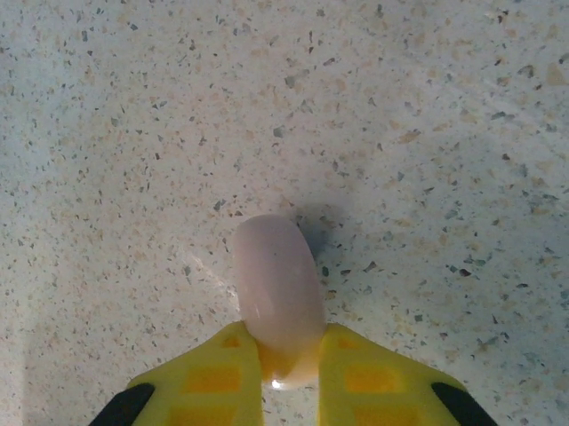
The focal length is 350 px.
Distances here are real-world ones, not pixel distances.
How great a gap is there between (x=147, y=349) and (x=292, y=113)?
0.403ft

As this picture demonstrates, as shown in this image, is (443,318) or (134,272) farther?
(134,272)

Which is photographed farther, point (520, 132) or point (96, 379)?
point (96, 379)

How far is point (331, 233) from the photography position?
118mm

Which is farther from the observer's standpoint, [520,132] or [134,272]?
[134,272]

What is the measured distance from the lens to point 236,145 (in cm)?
12.8

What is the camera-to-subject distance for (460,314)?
0.10 meters

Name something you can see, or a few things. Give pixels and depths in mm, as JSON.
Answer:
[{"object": "worktop", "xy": [444, 133], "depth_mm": 101}, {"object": "pale pink disc", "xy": [274, 280], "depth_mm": 83}]

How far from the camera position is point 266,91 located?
12.1cm

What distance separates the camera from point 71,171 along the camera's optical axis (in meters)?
0.16

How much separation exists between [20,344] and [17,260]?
5.0 cm

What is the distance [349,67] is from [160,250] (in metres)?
0.10

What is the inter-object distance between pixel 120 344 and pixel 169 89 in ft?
0.39

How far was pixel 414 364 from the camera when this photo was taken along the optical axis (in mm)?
69

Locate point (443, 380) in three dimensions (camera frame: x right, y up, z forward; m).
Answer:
(0.029, -0.030, 0.063)

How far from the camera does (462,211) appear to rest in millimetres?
102

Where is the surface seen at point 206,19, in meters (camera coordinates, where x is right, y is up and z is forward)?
(-0.029, 0.073, 0.127)

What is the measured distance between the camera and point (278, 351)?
0.08m
